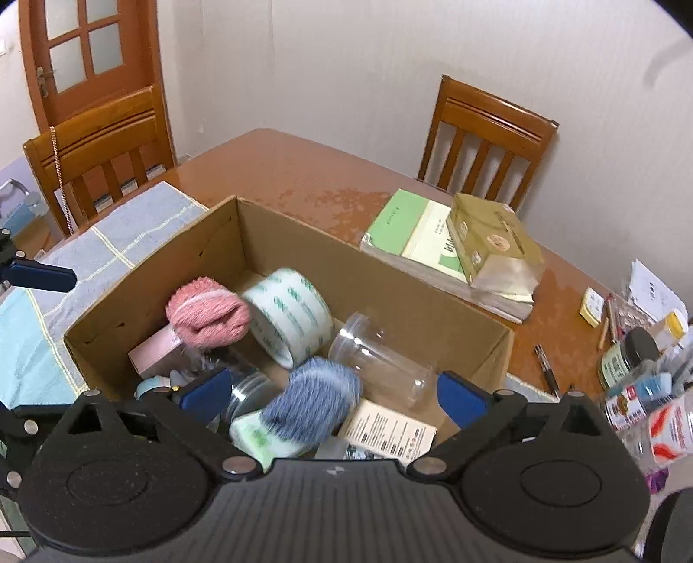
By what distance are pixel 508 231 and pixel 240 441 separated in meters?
0.358

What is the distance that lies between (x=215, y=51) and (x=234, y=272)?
4.997 feet

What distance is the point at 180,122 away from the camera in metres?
1.685

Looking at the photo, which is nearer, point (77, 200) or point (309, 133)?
point (77, 200)

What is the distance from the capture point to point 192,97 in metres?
1.477

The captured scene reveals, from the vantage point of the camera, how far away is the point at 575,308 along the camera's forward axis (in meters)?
0.391

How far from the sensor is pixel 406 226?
16.72 inches

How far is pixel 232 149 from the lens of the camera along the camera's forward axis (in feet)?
1.906

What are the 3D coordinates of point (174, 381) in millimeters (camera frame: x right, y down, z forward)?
(-120, 63, 213)

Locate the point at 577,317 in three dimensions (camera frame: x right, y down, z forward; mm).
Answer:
(358, 30, 380)

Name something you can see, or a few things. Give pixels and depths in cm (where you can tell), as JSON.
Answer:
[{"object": "clear jar", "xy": [381, 361]}, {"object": "counter", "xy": [303, 173], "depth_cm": 53.4}, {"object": "cardboard box", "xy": [416, 299], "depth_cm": 25.6}]

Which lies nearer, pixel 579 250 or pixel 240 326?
pixel 240 326

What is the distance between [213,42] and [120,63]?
64.1cm

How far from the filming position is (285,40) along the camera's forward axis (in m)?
0.980

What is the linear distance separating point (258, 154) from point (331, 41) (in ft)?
2.464

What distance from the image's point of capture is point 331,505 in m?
0.046

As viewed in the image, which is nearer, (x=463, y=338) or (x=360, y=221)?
(x=463, y=338)

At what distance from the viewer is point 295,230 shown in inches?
11.16
